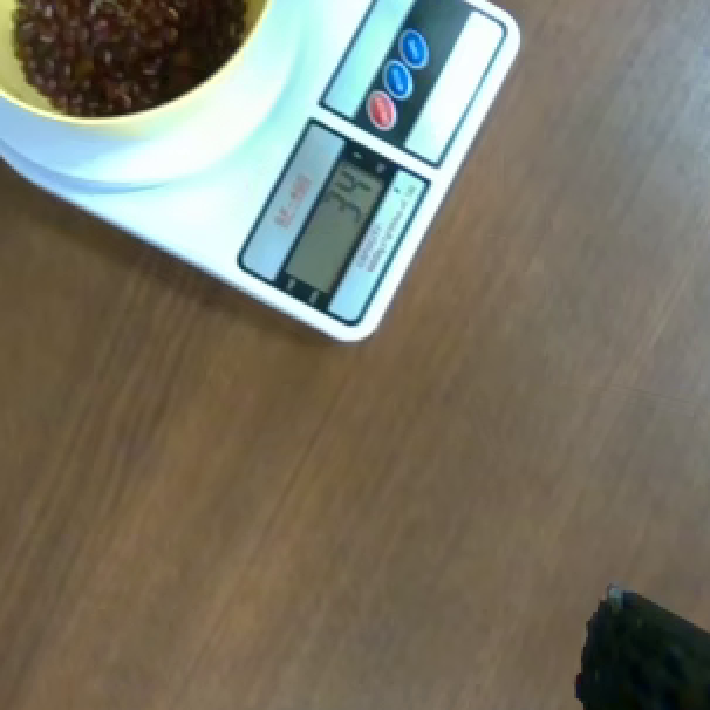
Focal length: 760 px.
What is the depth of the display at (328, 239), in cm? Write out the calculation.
Real size: about 5.1 cm
Edge pixels: (306, 281), (364, 172)
Apparent size = sqrt((364 - 306)^2 + (281 - 172)^2) = 123 px
Distance from the camera = focal length * real size / apparent size = 760 * 5.1 / 123 = 31.5 cm
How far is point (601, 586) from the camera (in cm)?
30.5
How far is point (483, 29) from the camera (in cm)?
31.1
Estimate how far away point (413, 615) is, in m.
0.309
